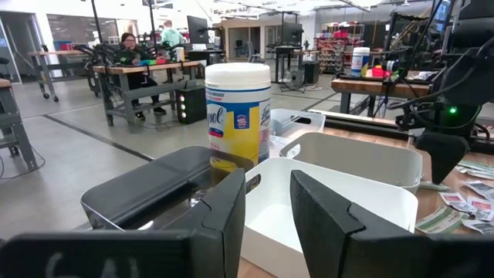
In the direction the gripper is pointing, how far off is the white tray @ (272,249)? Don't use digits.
eleven centimetres
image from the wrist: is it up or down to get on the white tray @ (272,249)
down
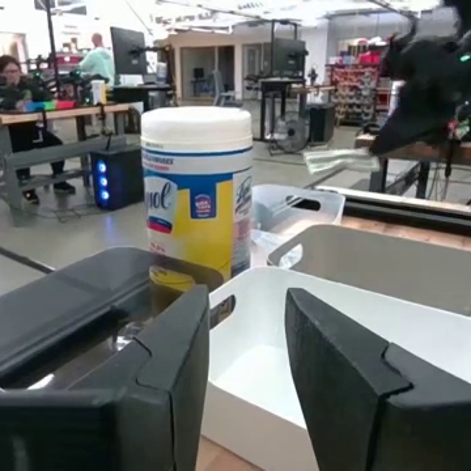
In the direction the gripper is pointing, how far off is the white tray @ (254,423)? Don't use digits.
eleven centimetres
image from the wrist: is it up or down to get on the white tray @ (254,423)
down
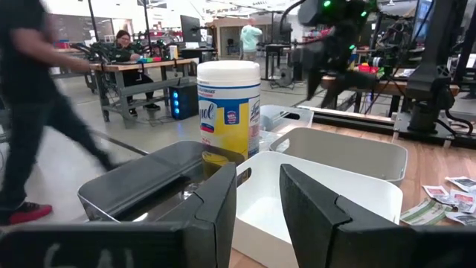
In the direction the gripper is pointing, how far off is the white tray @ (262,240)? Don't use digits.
eleven centimetres
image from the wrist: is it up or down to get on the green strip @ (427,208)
down
